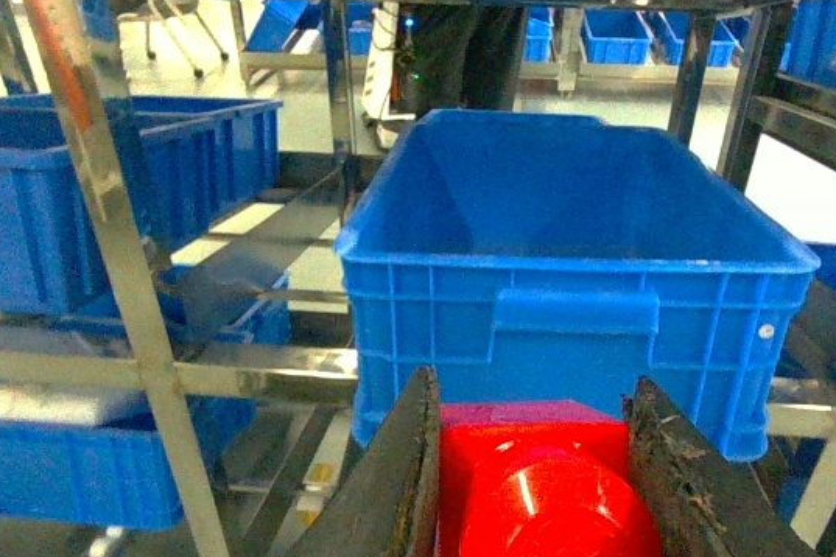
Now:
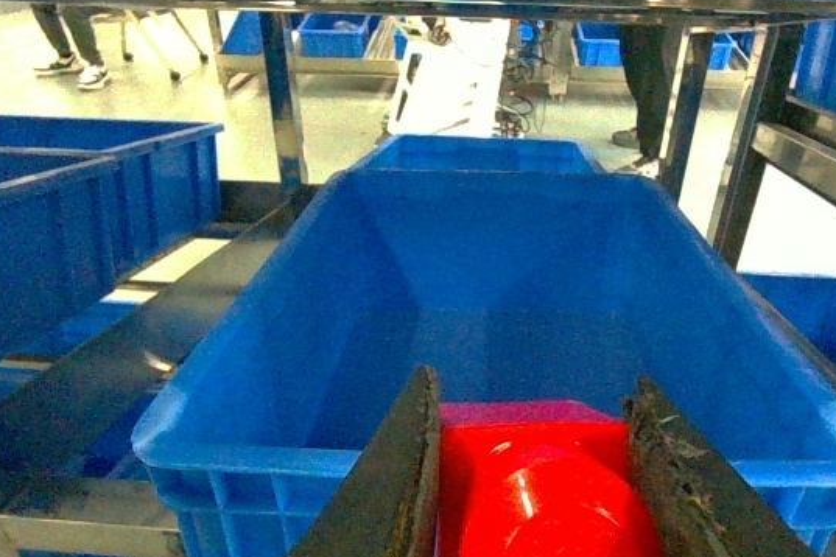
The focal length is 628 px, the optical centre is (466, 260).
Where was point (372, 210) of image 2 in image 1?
[435, 157]
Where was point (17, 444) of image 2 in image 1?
[183, 315]
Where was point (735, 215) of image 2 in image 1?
[734, 177]
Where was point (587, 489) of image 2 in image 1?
on the gripper
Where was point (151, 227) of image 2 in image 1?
[230, 184]
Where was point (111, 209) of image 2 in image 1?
[207, 162]
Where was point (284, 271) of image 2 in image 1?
[392, 179]
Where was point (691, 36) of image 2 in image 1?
[695, 25]
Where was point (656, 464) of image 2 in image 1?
on the gripper
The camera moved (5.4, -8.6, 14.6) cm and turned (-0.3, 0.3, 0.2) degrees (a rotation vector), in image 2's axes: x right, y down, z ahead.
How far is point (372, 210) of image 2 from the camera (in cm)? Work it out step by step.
In image 1: (435, 157)
Lens distortion: small
Corrected for the turn = (435, 157) rotated by (0.3, -0.3, -0.2) degrees = (431, 154)
Parallax in x = 431 − 372 = 59 px
Pixels from centre = 431 − 466 = -35 px
Depth = (focal length × move right − pixels from centre × move ahead) ÷ parallax = (628 × 5.4 − (-35) × 14.6) ÷ 59 = (3391.2 − (-511)) ÷ 59 = 3902.2 ÷ 59 = 66.1 cm
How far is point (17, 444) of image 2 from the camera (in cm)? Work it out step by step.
In image 1: (183, 315)
Lens distortion: small
Corrected for the turn = (183, 315) rotated by (0.3, -0.3, -0.2) degrees = (179, 313)
Parallax in x = 179 − 17 = 162 px
Pixels from centre = 179 − 466 = -287 px
Depth = (focal length × move right − pixels from centre × move ahead) ÷ parallax = (628 × 5.4 − (-287) × 14.6) ÷ 162 = (3391.2 − (-4190.2)) ÷ 162 = 7581.4 ÷ 162 = 46.8 cm
